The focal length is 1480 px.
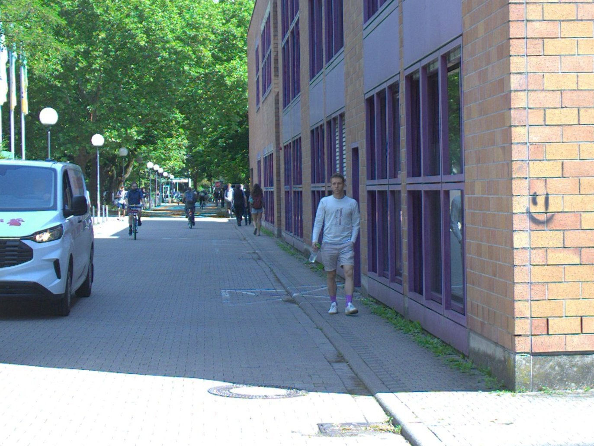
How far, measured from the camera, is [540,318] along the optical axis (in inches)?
423

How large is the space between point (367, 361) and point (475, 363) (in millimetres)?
1309

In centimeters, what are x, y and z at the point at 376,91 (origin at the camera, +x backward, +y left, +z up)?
(-2056, -110, 181)

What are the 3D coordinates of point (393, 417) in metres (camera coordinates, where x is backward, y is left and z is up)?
(-10.61, -0.69, -1.38)

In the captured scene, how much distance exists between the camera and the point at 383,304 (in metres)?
20.0

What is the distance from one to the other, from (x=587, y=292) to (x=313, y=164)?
24705mm

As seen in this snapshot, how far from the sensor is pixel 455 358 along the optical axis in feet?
44.1

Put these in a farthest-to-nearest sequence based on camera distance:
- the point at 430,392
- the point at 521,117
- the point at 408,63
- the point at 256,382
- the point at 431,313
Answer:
the point at 408,63 > the point at 431,313 > the point at 256,382 > the point at 430,392 > the point at 521,117

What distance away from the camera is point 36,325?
17350 millimetres

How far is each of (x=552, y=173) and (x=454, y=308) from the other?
480 cm

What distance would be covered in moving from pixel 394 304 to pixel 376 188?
2490 millimetres

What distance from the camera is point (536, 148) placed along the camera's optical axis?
10.7 metres

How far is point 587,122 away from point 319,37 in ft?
69.4

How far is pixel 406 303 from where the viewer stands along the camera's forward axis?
694 inches

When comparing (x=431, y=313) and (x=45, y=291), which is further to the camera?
(x=45, y=291)

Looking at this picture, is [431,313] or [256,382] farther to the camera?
[431,313]

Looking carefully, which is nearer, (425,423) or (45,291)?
(425,423)

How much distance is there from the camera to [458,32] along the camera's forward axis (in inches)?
526

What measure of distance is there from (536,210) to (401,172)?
732 centimetres

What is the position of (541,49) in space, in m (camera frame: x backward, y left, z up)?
(-10.68, -1.76, 1.24)

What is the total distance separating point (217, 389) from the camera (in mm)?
11811

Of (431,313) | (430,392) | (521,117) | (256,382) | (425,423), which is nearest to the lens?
(425,423)

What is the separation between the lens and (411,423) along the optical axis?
33.0 feet
